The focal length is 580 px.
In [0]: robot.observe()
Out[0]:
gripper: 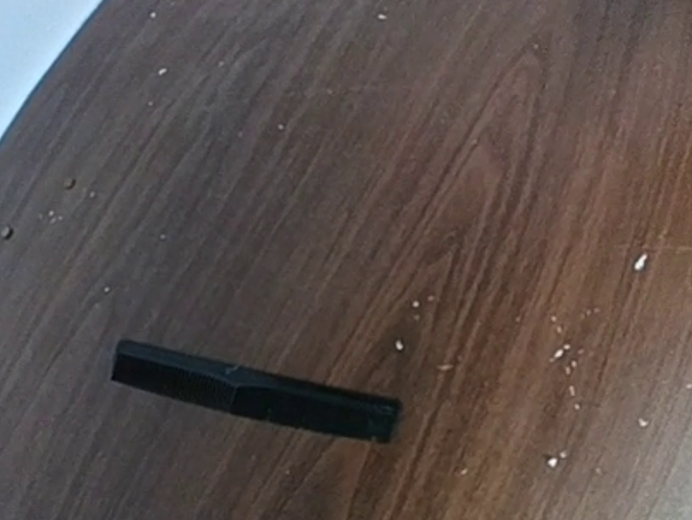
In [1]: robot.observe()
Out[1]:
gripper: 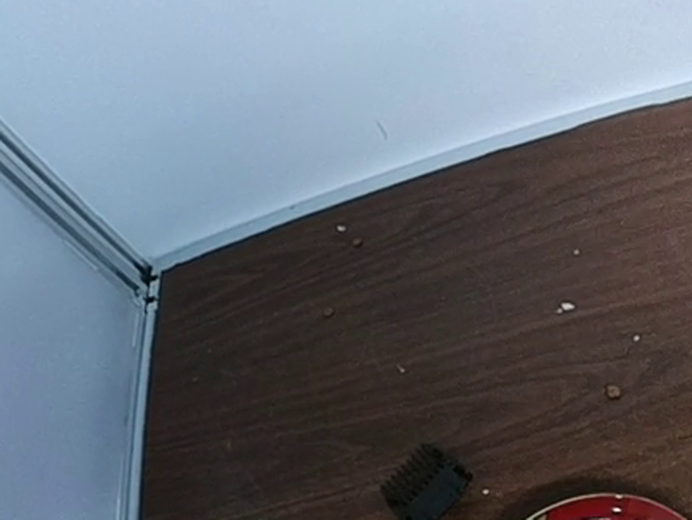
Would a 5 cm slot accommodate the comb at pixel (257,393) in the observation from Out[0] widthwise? Yes
